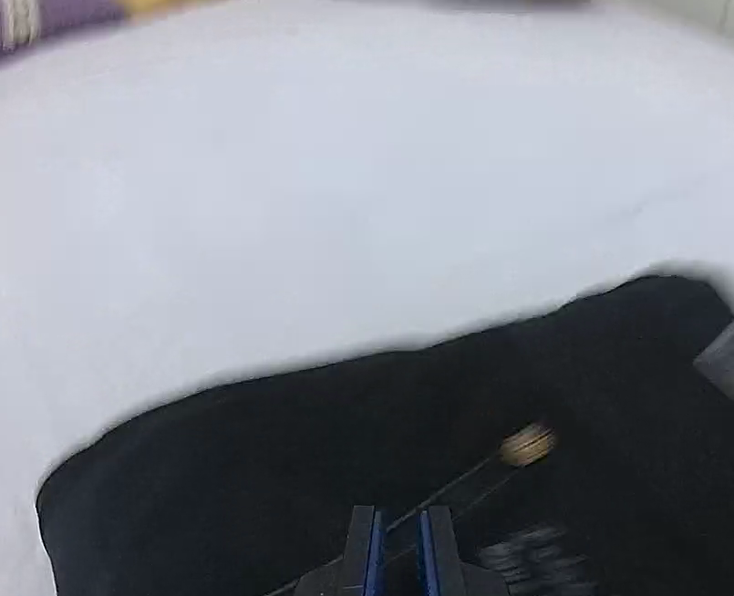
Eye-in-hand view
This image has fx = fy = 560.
Between the point at 108,210 and the point at 460,30, the one closer to the camera is the point at 108,210.
Relative to the camera, the point at 487,218 sits at a depth of 33.5 centimeters.
The depth of the point at 5,114 is 53.3 centimeters.
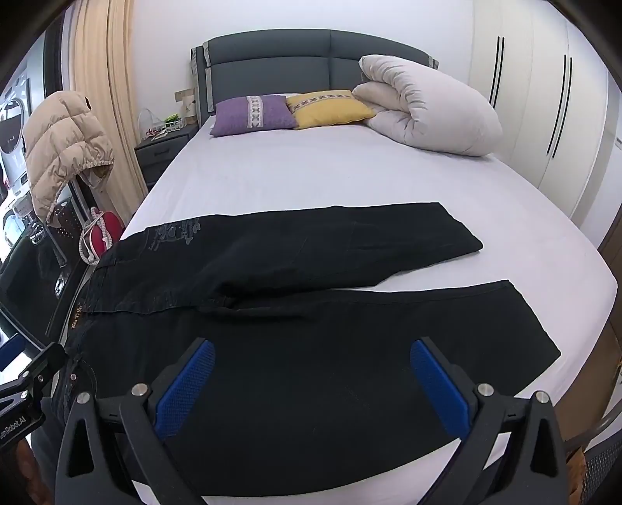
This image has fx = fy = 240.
Between the point at 279,79 and the point at 205,453, the one closer to the camera is the point at 205,453.
Relative to the camera, the point at 397,267 sits at a depth of 35.6 centimeters.
The depth of the point at 129,296 is 27.8 centimeters.
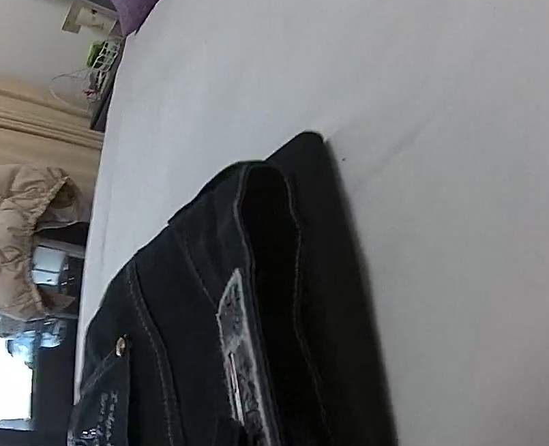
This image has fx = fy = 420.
Between the point at 511,152 and the point at 210,88, the one closer to the camera is the point at 511,152.
Relative to the camera, the point at 34,114 sits at a depth of 167.6 centimeters.
The depth of the point at 288,58 is 23.4 centimeters.
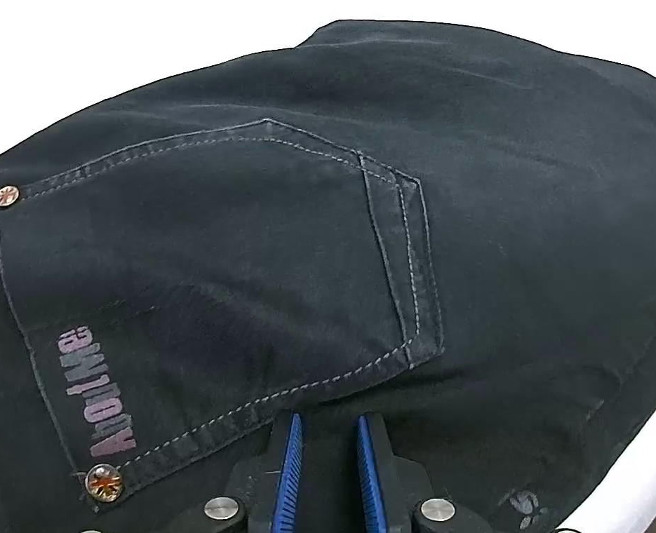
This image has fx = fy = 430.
Between the point at 358,249 and the point at 139,466, the one closer to the camera is the point at 139,466.
Relative to the camera, the point at 480,445 sits at a depth of 11.6 centimeters.
The depth of the point at 393,383 is 11.9 centimeters.
